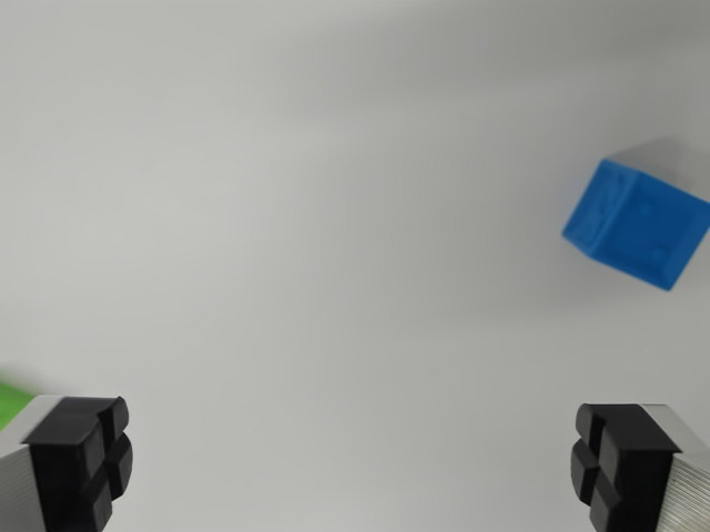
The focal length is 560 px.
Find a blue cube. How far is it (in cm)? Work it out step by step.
Position in the image: (635, 222)
Edge pixels: (617, 268), (659, 180)
Span in pixels = sqrt((659 - 617)**2 + (268 - 180)**2) = 98 px
Actual span ~ 5.3 cm
Distance = focal length * actual span / span in pixels = 560 * 5.3 / 98 = 30.3 cm
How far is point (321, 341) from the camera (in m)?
0.397
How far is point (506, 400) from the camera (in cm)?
40.8
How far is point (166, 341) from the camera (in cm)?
39.9
